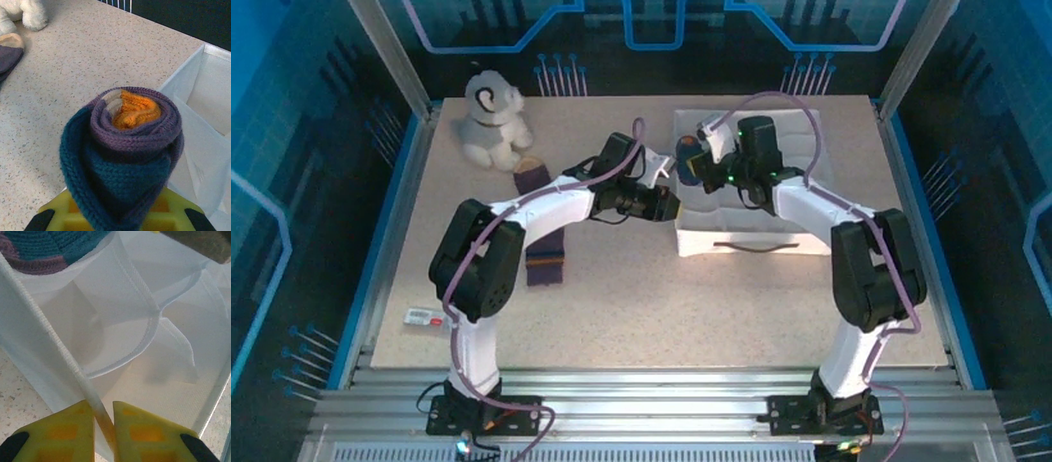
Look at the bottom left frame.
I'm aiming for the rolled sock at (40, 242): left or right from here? left
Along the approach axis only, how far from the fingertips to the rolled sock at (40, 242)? 1.0 cm
